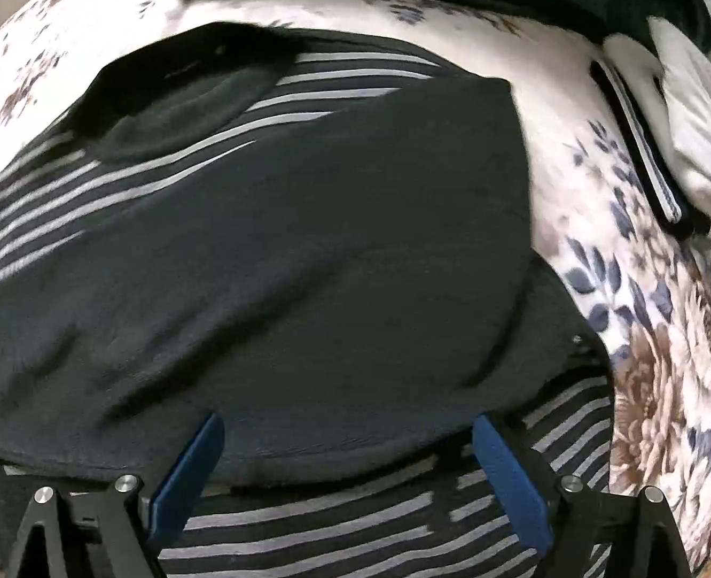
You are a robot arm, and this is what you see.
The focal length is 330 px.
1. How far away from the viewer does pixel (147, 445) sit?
12.5 cm.
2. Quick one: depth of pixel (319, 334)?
Close to 15.0 cm.
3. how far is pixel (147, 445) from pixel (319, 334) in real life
It comes to 10.5 cm.
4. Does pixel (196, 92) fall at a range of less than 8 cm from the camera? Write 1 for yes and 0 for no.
0
